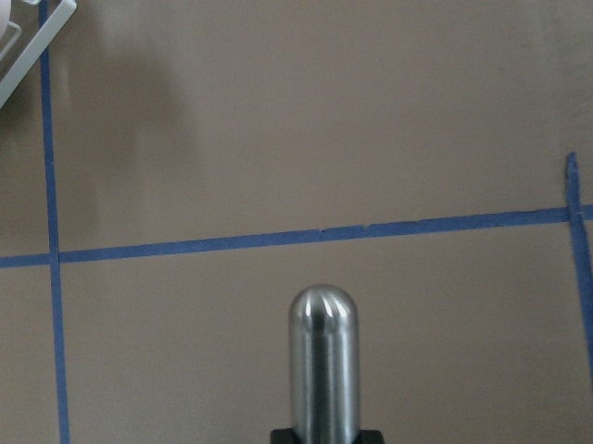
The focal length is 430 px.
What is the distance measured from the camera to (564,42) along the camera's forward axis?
0.277 meters

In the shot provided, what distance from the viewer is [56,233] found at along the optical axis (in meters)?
0.369

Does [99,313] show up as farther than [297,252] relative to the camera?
Yes

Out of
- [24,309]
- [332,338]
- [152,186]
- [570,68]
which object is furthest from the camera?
[24,309]

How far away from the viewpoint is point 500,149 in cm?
28.4

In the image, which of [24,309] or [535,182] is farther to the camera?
[24,309]

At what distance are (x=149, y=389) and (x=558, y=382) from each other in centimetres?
29.2

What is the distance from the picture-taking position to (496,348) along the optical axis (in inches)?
11.05

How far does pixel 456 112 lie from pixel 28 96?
0.359 meters

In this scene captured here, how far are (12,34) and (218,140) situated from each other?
224mm

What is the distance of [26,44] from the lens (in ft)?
1.252

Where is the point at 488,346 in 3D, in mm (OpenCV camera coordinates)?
(125, 80, 282)

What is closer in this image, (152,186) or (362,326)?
(362,326)

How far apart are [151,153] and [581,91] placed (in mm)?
310

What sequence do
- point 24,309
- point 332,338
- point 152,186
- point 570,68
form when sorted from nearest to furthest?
point 332,338 → point 570,68 → point 152,186 → point 24,309

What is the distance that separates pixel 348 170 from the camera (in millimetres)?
309

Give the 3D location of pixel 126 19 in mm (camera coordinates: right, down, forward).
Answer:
(-142, -171, 358)

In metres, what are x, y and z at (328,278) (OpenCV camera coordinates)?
(0.023, 0.039, 0.310)

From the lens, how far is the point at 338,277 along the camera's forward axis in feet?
1.010

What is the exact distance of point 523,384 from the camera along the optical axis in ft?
0.905

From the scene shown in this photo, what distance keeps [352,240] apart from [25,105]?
313mm

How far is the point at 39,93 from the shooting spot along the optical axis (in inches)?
14.88

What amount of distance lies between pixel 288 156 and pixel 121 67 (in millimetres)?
165
